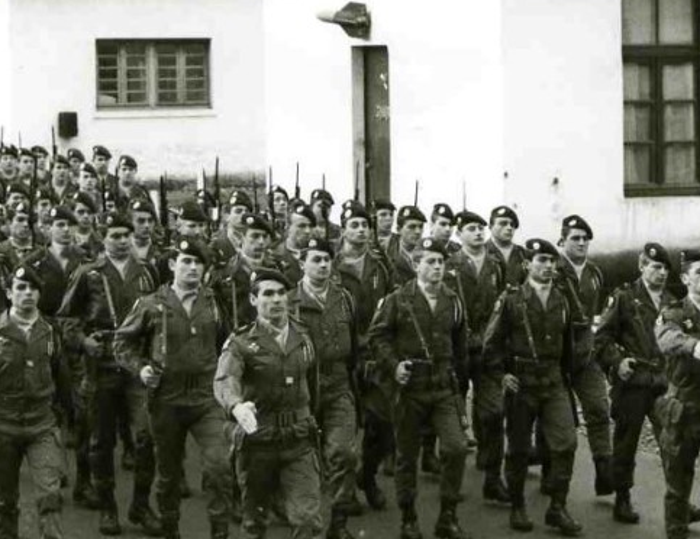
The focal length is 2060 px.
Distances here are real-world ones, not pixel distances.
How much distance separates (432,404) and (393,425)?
22.2 inches

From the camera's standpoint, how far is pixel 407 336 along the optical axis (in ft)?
43.4

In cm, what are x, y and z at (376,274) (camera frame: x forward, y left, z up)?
(1484, -19, -4)

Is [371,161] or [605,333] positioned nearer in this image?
[605,333]

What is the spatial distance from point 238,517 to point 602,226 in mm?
8865

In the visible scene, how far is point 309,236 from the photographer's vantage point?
15525mm

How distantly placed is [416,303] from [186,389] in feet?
5.46

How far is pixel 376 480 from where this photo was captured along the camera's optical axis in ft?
47.5

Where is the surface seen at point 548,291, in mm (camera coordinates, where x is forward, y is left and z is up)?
(13492, -1300, -148)

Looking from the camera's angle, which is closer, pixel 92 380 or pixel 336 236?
pixel 92 380

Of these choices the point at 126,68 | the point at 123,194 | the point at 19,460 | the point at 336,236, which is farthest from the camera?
the point at 126,68

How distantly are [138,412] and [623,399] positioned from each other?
322 cm

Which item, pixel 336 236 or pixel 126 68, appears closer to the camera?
pixel 336 236

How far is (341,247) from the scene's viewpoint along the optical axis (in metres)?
15.2

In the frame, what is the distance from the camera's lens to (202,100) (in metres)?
35.3

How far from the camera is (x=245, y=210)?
16.9 meters

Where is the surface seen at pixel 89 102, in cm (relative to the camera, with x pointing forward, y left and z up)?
(3416, 432, 277)

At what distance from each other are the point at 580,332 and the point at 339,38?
1134 cm

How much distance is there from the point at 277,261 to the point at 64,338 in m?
1.93

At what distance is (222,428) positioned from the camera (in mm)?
12627

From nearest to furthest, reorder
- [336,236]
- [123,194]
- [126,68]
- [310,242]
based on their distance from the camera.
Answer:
1. [310,242]
2. [336,236]
3. [123,194]
4. [126,68]

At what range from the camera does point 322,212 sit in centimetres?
1809

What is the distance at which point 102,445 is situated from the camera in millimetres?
13624
